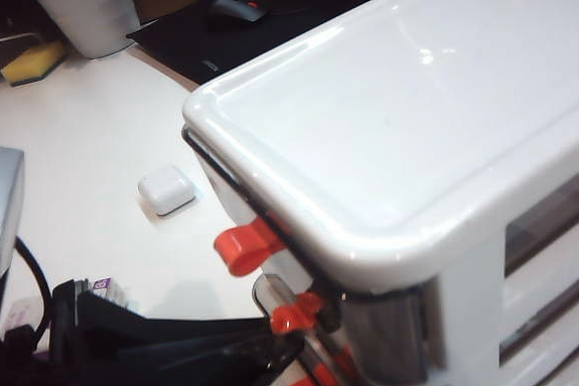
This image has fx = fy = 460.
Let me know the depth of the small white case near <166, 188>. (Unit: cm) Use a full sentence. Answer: The camera sees the small white case near <166, 188> at a depth of 40.5 centimetres.
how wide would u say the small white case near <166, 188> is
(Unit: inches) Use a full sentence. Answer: A grasp on the small white case near <166, 188> requires a jaw opening of about 1.6 inches.
